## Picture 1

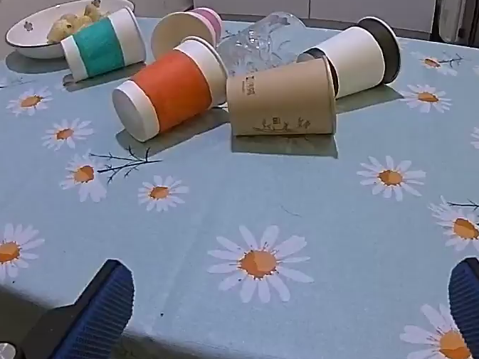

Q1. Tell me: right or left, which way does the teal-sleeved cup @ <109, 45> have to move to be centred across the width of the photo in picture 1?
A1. right

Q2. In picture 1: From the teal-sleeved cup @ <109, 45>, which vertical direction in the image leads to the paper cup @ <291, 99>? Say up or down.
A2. down

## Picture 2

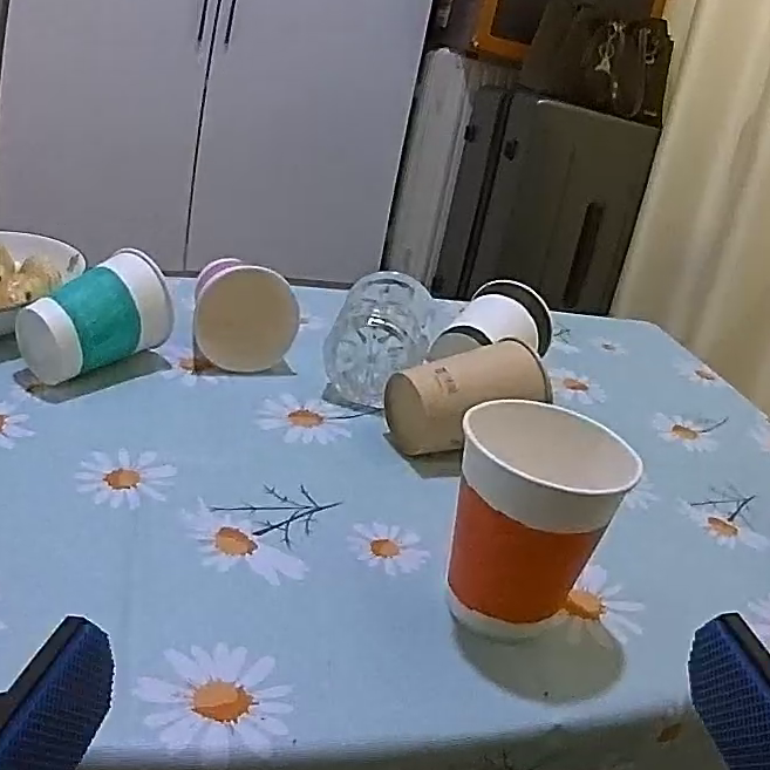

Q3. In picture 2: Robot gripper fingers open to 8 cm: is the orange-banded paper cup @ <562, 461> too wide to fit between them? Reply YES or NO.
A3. NO

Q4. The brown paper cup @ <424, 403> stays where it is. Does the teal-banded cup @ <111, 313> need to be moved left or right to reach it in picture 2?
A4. right

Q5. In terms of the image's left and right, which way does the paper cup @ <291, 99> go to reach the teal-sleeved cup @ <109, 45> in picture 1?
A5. left

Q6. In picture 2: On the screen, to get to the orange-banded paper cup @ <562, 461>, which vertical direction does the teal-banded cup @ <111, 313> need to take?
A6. down

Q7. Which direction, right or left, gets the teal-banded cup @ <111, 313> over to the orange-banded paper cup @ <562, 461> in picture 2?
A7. right

